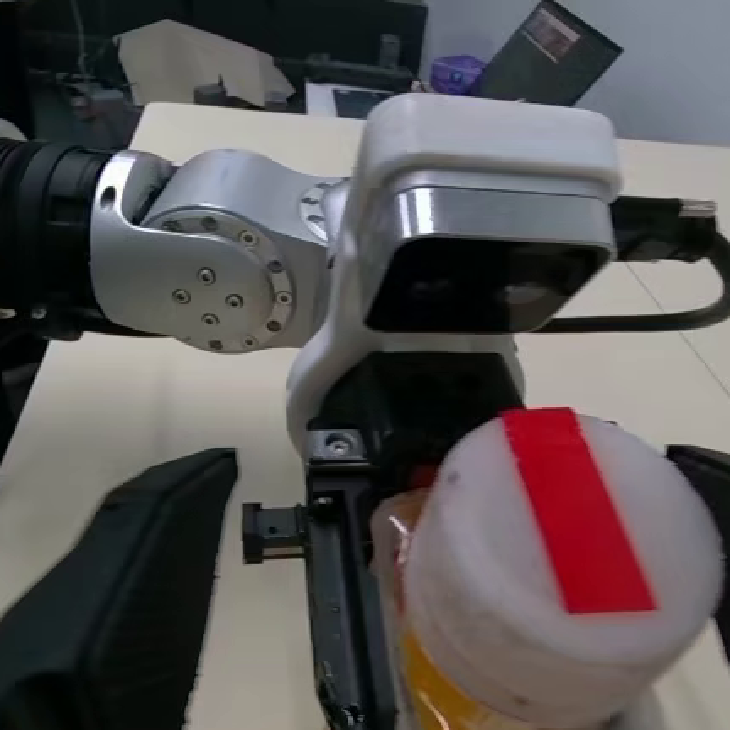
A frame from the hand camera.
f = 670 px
**Depth of the cap at (555, 566) from the viewer? Use inches. A rough figure will do. Number only.**
3

**Is the cap at (555, 566)'s width under 2.4 in?**
Yes

